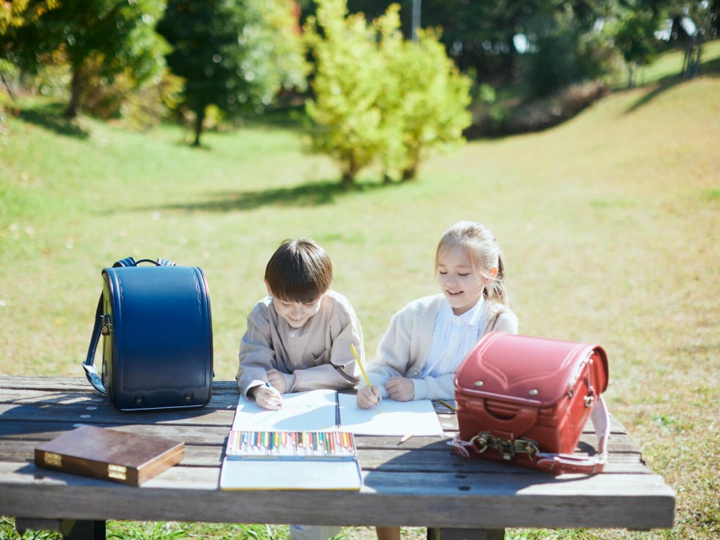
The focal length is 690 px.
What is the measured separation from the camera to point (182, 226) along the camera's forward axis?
9977 mm

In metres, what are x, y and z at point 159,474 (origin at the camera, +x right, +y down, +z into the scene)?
(-0.55, 0.56, 1.88)

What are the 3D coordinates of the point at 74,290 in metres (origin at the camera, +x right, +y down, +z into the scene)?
(-2.88, 0.21, 6.95)

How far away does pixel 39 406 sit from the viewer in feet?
7.78

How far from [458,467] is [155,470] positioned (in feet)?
2.78

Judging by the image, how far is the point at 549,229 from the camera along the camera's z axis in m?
9.71

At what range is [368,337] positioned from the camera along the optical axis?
5.85 m

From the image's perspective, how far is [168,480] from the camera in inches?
73.0

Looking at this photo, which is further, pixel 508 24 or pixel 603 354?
pixel 508 24

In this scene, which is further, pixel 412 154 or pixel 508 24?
pixel 508 24

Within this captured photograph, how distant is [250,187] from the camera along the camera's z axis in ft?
47.4

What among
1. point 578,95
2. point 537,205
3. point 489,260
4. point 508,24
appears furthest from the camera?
point 508,24

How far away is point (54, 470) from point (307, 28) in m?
10.9

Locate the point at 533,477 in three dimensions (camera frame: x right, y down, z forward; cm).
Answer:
(48, 57, 192)

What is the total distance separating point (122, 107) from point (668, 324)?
1687 centimetres

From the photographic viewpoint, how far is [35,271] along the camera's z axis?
24.6 feet

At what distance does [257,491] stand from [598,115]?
51.6 feet

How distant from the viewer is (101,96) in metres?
18.3

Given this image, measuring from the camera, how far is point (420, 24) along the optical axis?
32.6 meters

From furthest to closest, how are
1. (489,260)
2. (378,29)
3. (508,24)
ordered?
1. (508,24)
2. (378,29)
3. (489,260)

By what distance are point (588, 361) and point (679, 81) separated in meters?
9.59

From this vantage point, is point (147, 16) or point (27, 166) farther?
point (147, 16)

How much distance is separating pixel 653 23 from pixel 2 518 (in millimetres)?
10701
